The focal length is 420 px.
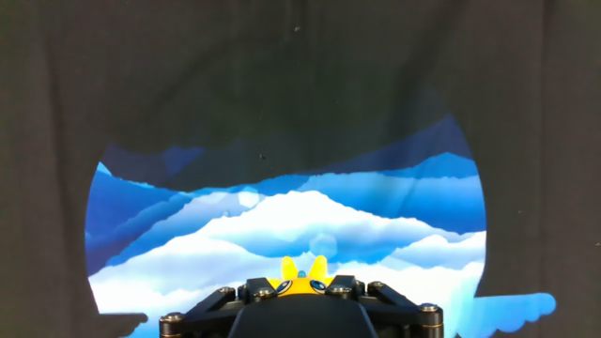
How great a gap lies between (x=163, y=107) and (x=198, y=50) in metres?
0.06

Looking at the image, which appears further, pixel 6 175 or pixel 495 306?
pixel 495 306

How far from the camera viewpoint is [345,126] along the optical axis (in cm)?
37.9

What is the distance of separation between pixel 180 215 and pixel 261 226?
7.2 cm

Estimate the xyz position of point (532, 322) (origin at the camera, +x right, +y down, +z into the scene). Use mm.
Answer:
(218, 140, 404)

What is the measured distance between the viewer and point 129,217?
1.232ft

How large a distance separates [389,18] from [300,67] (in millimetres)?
89

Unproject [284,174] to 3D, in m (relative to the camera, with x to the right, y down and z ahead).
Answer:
(-0.018, -0.001, 0.379)

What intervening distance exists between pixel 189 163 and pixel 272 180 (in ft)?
0.25

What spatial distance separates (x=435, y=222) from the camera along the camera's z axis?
391mm

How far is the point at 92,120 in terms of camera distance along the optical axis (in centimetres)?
36.9

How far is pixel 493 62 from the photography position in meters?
0.38

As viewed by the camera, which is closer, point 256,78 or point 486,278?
point 256,78

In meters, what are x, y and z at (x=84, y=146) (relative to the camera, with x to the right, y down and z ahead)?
(-0.190, -0.024, 0.370)

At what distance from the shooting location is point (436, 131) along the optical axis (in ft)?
1.26

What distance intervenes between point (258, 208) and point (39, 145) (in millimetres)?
196

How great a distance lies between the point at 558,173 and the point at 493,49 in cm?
13.0

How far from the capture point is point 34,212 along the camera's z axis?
1.219 feet

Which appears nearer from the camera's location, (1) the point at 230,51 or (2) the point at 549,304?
(1) the point at 230,51

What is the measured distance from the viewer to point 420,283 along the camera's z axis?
0.39 meters

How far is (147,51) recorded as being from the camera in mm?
367
